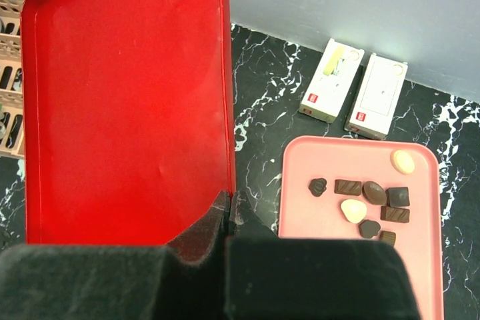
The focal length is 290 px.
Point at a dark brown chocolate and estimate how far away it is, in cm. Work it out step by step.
Position in the image: (375, 193)
Edges: (363, 193), (385, 193)
Size in the image = 385 - 363 = 22 px
Physical size ~ 2.9 cm
Distance = focal length * physical size / size in the image = 290 * 2.9 / 22 = 38.2 cm
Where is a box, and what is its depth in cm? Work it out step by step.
Position in the image: (334, 76)
Edges: (315, 117), (347, 45)
Size in the image = sqrt((347 - 315)**2 + (117 - 45)**2) = 79 px
Physical size ~ 11.6 cm
Distance = focal length * physical size / size in the image = 290 * 11.6 / 79 = 42.6 cm
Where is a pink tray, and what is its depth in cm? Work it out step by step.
Position in the image: (330, 158)
Edges: (279, 221), (440, 232)
Size in the image = sqrt((440 - 279)**2 + (232 - 221)**2) = 161 px
Physical size ~ 22.1 cm
Distance = focal length * physical size / size in the image = 290 * 22.1 / 161 = 39.8 cm
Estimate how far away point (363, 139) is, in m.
0.434
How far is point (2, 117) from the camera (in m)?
0.464
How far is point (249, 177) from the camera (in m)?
0.434
